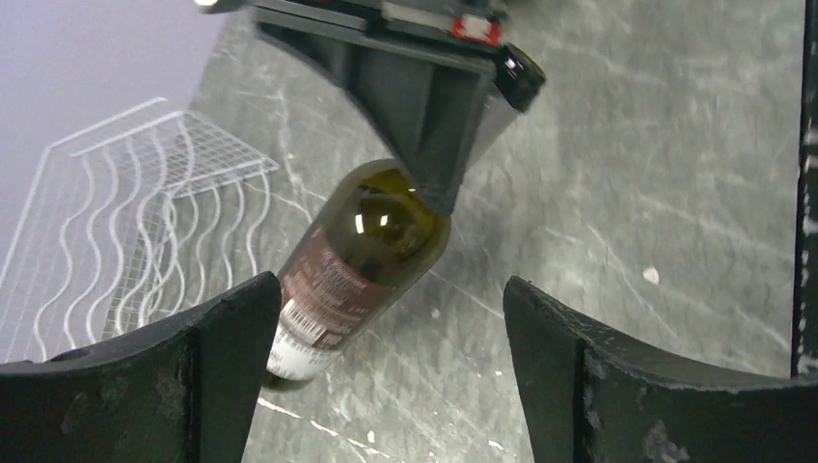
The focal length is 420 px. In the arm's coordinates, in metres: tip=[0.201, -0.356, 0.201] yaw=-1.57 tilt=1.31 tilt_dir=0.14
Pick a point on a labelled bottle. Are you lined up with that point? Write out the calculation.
Labelled bottle: at (370, 246)
Spot straight below the gripper: (519, 346)
Offset right in the image ≈ -0.040 m
Offset up in the image ≈ 0.037 m
Image right, in the arm's axes = (cos(yaw), sin(yaw)) = (cos(-1.57), sin(-1.57)) = (0.001, -1.000)
Image up, in the arm's axes = (-sin(yaw), cos(yaw)) = (1.000, 0.001)
Move = offset right * image right + offset up * image up = -0.040 * (0.001, -1.000) + 0.037 * (1.000, 0.001) = (0.037, 0.040) m
Goal = tip + move = (0.201, -0.356) + (0.037, 0.040) = (0.238, -0.316) m
Distance to move = sqrt(0.037^2 + 0.040^2) = 0.054 m
Lined up (within 0.02 m)? 0.054 >= 0.02, so no
